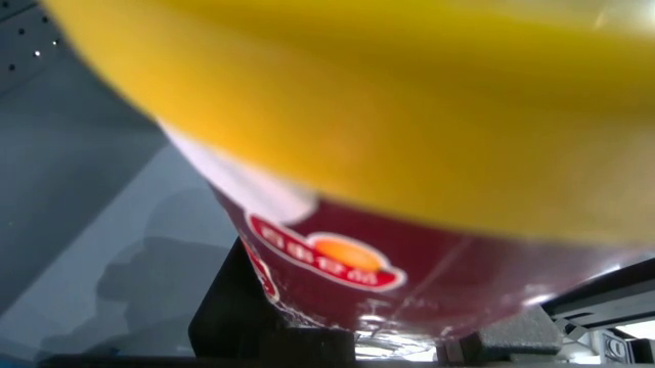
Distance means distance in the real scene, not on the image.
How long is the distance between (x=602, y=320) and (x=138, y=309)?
0.363m

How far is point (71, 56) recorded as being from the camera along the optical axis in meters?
0.354

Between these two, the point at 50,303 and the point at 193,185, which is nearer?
the point at 50,303

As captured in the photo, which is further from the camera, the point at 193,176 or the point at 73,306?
the point at 193,176

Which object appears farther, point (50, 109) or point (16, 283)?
point (50, 109)

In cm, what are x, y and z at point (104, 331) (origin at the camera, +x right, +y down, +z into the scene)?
(-14.8, 9.5, 22.1)

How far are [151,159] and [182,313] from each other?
14.8cm

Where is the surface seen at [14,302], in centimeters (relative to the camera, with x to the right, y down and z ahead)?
(-20.7, 7.5, 21.9)

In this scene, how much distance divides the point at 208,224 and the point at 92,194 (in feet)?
0.320

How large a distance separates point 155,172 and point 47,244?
9.5 centimetres

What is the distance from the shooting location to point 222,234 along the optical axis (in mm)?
282

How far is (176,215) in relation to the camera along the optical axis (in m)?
0.282

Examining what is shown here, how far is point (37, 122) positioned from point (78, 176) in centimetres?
7.6

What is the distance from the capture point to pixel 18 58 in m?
0.309

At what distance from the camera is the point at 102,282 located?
0.238 metres

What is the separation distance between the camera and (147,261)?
0.254 m

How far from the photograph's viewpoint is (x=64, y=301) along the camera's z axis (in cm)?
22.6

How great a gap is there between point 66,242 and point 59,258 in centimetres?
1.2

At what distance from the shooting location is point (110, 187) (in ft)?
0.927

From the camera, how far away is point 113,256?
0.250 m

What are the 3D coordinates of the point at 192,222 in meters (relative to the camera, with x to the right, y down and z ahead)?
(-0.113, 0.028, 0.282)
